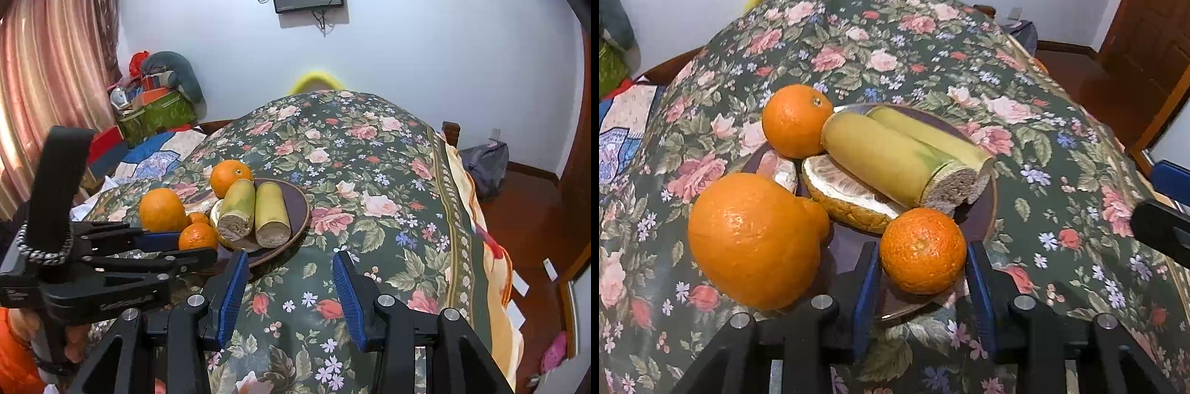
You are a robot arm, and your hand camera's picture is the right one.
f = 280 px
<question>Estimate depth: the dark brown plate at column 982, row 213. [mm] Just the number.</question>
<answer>172</answer>
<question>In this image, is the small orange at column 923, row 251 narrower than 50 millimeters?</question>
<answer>Yes.</answer>
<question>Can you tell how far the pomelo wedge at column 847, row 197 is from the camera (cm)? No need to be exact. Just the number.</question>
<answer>16</answer>
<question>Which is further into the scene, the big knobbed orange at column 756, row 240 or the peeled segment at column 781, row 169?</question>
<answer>peeled segment</answer>
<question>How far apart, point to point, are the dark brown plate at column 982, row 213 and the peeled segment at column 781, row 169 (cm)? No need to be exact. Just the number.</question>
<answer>14</answer>
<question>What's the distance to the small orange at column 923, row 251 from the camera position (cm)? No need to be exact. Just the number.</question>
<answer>10</answer>
